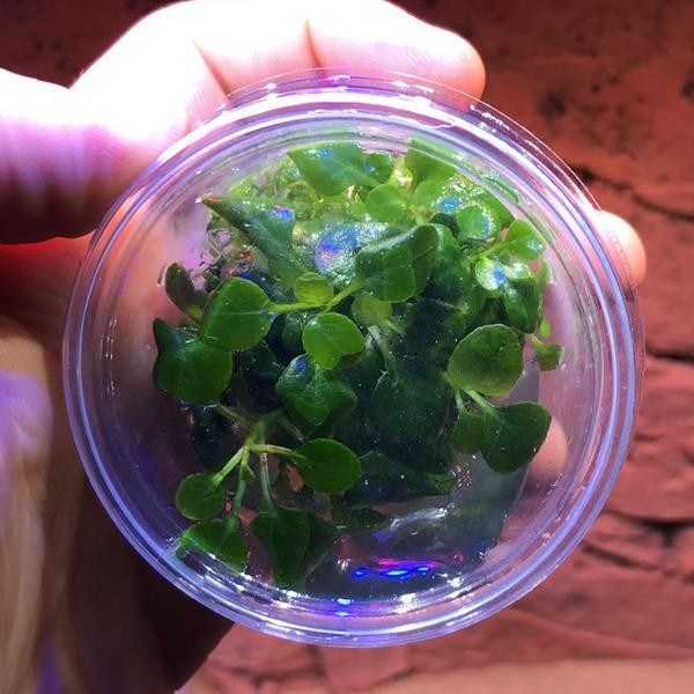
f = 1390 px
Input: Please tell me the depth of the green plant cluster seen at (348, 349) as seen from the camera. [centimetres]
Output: The camera is 18.2 cm from the green plant cluster seen at (348, 349).
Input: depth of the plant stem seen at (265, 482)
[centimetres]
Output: It's 19.2 cm away.
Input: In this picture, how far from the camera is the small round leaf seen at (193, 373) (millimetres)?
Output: Approximately 186 mm.
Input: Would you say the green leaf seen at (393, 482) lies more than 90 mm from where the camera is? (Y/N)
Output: Y.
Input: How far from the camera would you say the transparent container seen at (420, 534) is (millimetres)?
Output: Roughly 206 mm.
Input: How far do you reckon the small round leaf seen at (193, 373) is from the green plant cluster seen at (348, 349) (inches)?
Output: It's about 0.8 in.
